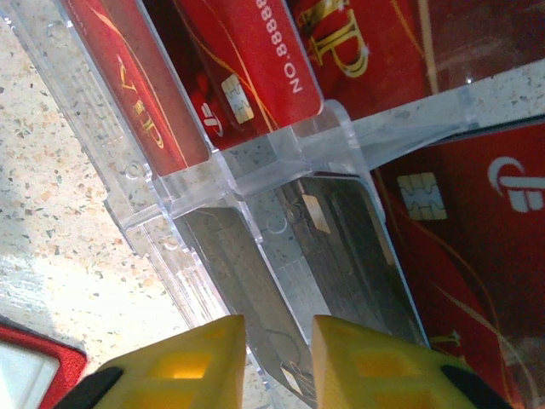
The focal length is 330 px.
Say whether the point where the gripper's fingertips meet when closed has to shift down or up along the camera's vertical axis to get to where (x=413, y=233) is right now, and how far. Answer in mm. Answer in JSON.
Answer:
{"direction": "up", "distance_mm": 29}

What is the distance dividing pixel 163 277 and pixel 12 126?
0.092m

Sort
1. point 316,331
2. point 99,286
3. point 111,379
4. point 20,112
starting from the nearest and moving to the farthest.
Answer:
point 111,379, point 316,331, point 20,112, point 99,286

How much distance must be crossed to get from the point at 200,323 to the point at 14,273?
0.296 feet

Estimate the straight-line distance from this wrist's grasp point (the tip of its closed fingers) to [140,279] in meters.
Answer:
0.095

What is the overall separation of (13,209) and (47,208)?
1.5cm

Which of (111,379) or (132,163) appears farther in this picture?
(132,163)

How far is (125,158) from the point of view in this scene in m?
0.148

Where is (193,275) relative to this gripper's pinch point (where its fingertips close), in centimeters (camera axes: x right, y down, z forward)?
(-4.1, -0.1, 7.1)

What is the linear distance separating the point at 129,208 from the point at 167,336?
6.9 cm

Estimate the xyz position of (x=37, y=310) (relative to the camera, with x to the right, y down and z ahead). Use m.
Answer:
(-0.114, 0.050, 0.160)

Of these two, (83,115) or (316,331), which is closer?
(316,331)

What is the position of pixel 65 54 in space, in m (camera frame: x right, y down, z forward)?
(-0.086, -0.063, 0.136)

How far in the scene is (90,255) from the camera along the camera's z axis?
15.7cm

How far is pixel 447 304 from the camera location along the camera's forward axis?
77 millimetres

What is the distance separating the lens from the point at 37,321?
16.1 centimetres

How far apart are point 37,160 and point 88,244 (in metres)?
0.043

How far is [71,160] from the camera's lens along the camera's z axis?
14.6 cm

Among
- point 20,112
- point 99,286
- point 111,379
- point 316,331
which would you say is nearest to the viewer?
point 111,379

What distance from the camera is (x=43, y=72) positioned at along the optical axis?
0.137m

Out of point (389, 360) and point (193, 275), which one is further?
point (193, 275)

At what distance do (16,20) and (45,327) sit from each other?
0.450 ft

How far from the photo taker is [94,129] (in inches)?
5.65

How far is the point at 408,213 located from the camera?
73 millimetres

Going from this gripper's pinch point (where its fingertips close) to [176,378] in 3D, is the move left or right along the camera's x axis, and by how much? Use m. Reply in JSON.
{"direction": "left", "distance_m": 0.019}

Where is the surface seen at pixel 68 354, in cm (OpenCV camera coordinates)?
(-10.3, 7.3, 16.5)

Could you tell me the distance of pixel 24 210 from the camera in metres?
0.149
